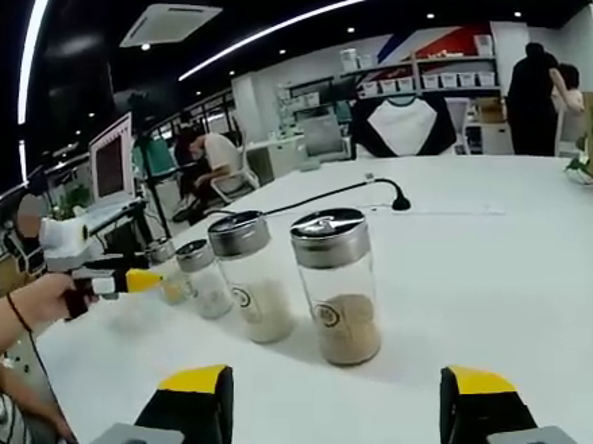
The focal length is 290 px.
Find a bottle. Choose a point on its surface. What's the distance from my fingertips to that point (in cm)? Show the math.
Where the fingertips would meet: at (359, 358), depth ~ 12.8 cm
Bottle: at (331, 243), depth ~ 17.5 cm
Ahead = object depth - fingertip depth = 17.5 - 12.8 = 4.7 cm
Right of the fingertips ~ -1.4 cm
Down from the fingertips ~ -5.5 cm
Total distance = sqrt(ahead**2 + right**2 + down**2) = sqrt(4.7**2 + (-1.4)**2 + (-5.5)**2) = 7.4 cm
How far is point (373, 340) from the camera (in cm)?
22.1
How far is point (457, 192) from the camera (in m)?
0.571
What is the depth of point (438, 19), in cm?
362.2
